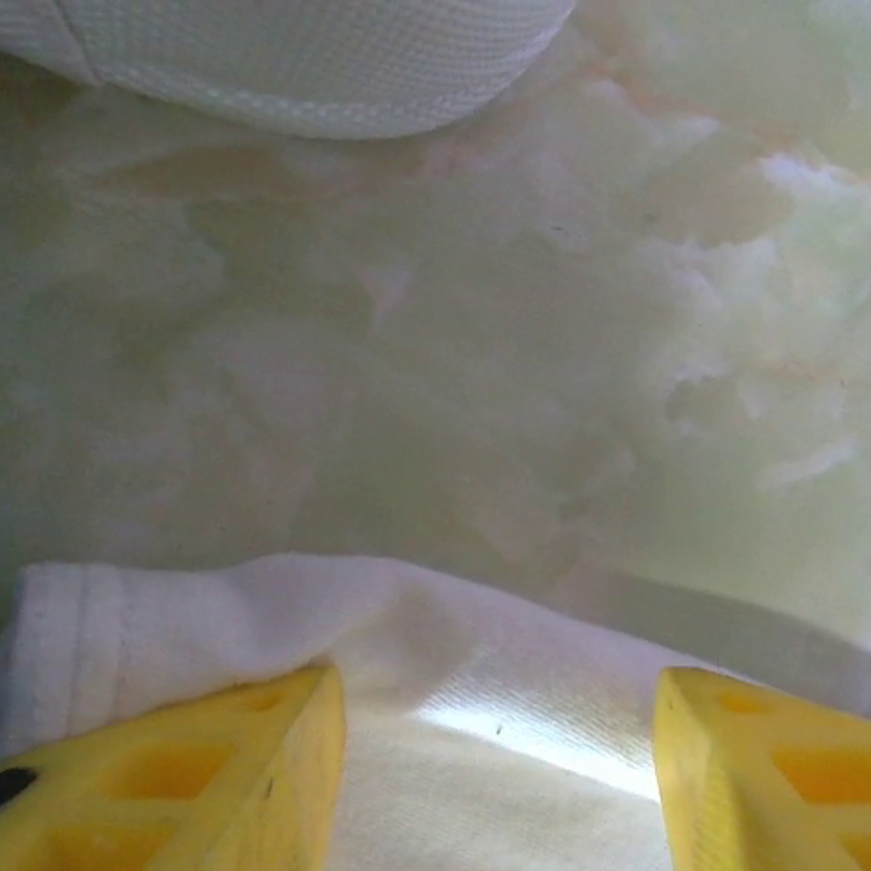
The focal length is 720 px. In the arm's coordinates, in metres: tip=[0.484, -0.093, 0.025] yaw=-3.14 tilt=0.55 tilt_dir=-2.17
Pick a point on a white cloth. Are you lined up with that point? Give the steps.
White cloth: at (309, 68)
Going straight down, the gripper lands at: (486, 647)
Gap right in the picture ≈ -0.025 m
Gap up in the picture ≈ 0.066 m
Picture right, in the arm's axes = (cos(yaw), sin(yaw)) = (cos(-3.14), sin(-3.14)) = (-1.000, -0.002)
Picture up, in the arm's axes = (-sin(yaw), cos(yaw)) = (0.002, -1.000)
Move = gap right × picture right + gap up × picture up = -0.025 × (-1.000, -0.002) + 0.066 × (0.002, -1.000) = (0.025, -0.066) m
Target = tip + move = (0.484, -0.093) + (0.025, -0.066) = (0.509, -0.159) m
Length of the move = √(0.025² + (-0.066)²) = 0.071 m
Lined up (within 0.02 m)? 0.071 ≥ 0.02, so no
